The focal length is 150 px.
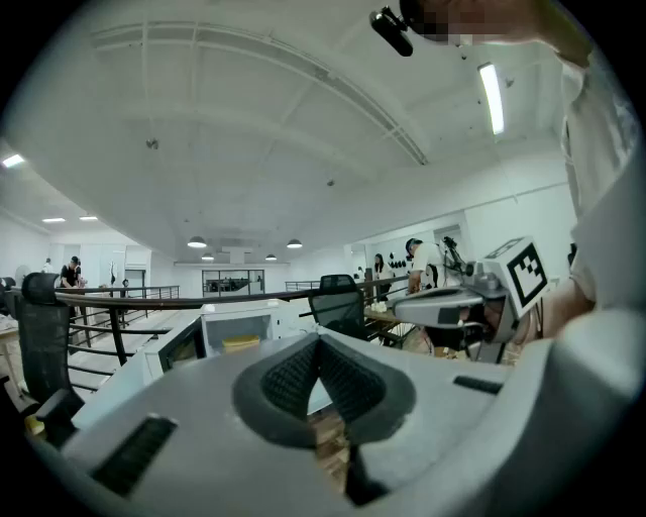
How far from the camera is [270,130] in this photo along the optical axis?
2046 millimetres

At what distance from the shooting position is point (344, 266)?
530.7 centimetres

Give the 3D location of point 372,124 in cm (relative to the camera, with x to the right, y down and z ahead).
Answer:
(85.0, -228.2, 203.6)

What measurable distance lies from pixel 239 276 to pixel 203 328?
6730 millimetres

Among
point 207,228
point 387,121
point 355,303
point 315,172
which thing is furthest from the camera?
point 207,228

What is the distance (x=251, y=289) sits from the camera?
650.6 centimetres

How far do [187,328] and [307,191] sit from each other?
13.681ft

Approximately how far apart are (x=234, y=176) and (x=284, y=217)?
2.326 m

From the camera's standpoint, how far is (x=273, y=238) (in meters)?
6.504

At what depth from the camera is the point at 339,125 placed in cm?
208.6

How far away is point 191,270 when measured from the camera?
218.89 inches

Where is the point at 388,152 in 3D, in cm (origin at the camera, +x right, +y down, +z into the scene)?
(138.6, -224.9, 272.6)

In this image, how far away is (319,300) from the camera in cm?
124.7

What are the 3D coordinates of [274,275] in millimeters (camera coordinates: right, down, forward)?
(-2293, 792, 6919)

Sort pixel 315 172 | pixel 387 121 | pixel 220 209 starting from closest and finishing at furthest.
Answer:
pixel 387 121 → pixel 315 172 → pixel 220 209

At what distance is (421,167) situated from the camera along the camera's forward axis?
2.859 meters

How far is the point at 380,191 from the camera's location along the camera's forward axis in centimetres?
368.2

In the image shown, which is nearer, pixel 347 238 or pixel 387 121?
pixel 387 121

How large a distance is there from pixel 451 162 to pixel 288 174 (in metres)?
3.662

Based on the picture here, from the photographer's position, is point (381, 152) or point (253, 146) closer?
point (253, 146)

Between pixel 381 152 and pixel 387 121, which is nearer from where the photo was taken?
pixel 387 121

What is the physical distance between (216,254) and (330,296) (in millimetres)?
6765

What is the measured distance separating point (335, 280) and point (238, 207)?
4.164 metres
